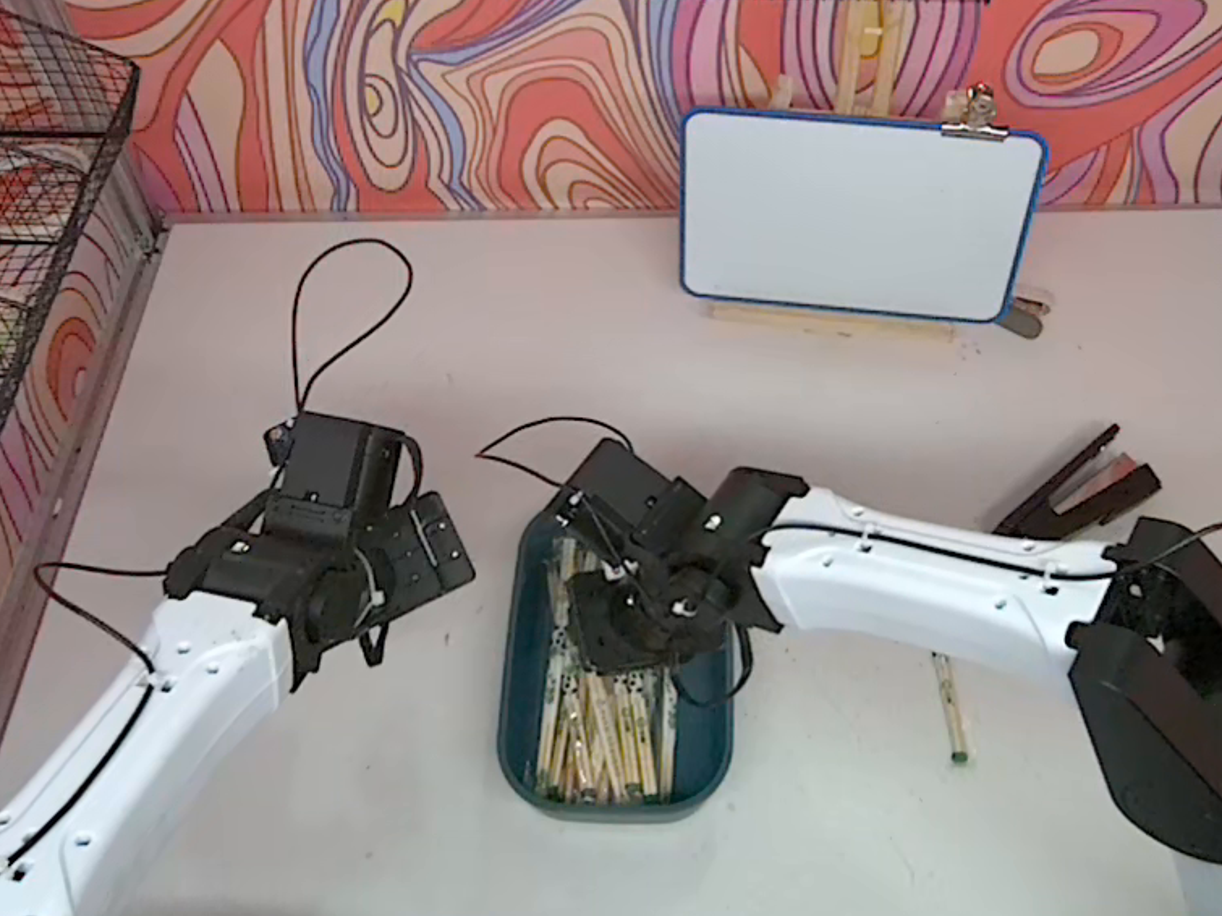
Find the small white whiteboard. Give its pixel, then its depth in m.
(881, 214), 0.999 m
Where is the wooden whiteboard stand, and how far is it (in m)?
(866, 60), 0.936 m
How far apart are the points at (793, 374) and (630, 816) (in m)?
0.432
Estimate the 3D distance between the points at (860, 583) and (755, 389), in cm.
52.4
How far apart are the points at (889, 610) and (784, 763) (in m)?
0.362
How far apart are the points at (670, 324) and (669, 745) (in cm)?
39.5
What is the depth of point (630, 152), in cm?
121.4
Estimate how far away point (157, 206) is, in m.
1.249
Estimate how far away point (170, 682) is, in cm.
52.3
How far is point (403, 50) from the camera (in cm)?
112.0
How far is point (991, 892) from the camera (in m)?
0.818
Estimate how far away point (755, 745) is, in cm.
89.4
